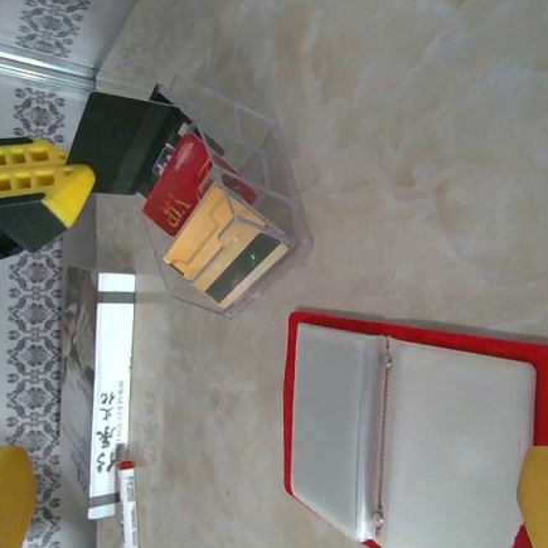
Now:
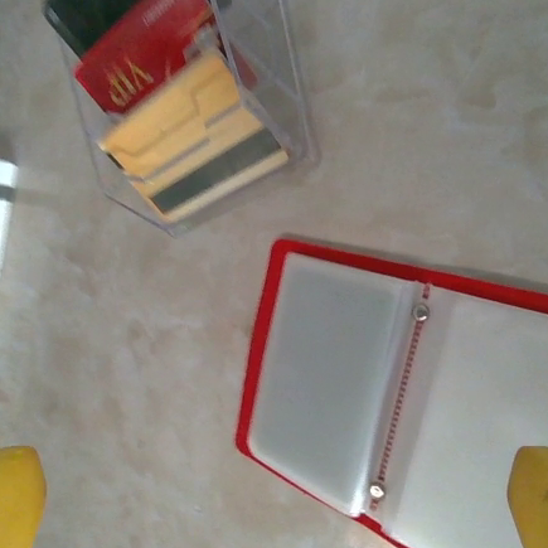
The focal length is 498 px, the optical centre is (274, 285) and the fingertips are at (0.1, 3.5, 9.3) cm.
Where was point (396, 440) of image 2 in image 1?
[384, 472]
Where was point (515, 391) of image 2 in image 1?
[453, 420]
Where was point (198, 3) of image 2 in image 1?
[204, 153]
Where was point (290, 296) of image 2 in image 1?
[302, 359]
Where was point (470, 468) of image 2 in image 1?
[432, 491]
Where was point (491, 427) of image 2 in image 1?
[441, 454]
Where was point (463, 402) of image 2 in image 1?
[420, 434]
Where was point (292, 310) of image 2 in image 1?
[304, 370]
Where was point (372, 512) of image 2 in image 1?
[377, 537]
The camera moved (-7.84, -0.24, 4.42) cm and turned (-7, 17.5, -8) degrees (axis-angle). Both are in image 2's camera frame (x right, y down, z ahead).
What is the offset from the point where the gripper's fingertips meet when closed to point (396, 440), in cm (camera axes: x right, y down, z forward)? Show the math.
Match in image 1: (384, 472)
Lens distortion: small
Corrected for the turn = (384, 472) rotated by (7, -17.5, 8) degrees = (208, 406)
Disparity in x = 208 - 396 = -188 px
Pixels from centre = 208 - 274 = -66 px
Depth = (focal length * move right - pixels from centre * move ahead) / disparity = (498 * (-7.84) - (-66) * 4.42) / (-188) = (-3904.32 - (-291.72)) / (-188) = -3612.6 / (-188) = 19.2 cm
Right of the camera = (x - centre x) * depth / focal length = (396 - 274) * 19.2 / 498 = 4.7 cm
Down from the camera = (y - centre y) * depth / focal length = (440 - 285) * 19.2 / 498 = 6.0 cm
Offset = (right, down, depth) - fingertips = (4.7, 6.0, 19.2) - (0.1, 3.5, 9.3) = (4.6, 2.5, 9.9) cm
Between the fingers? no
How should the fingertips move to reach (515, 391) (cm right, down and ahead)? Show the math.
Match in image 1: (453, 420)
Lens distortion: small
Corrected for the turn = (453, 420) rotated by (7, -17.5, 8) degrees = (277, 362)
Disparity in x = 277 - 515 = -238 px
Pixels from centre = 277 - 274 = 3 px
Depth = (focal length * move right - pixels from centre * move ahead) / disparity = (498 * (-7.84) - 3 * 4.42) / (-238) = (-3904.32 - 13.26) / (-238) = -3917.58 / (-238) = 16.5 cm
Right of the camera = (x - centre x) * depth / focal length = (515 - 274) * 16.5 / 498 = 8.0 cm
Down from the camera = (y - centre y) * depth / focal length = (391 - 285) * 16.5 / 498 = 3.5 cm
Offset = (right, down, depth) - fingertips = (8.0, 3.5, 16.5) - (0.1, 3.5, 9.3) = (7.9, 0.0, 7.2) cm
Between the fingers? no
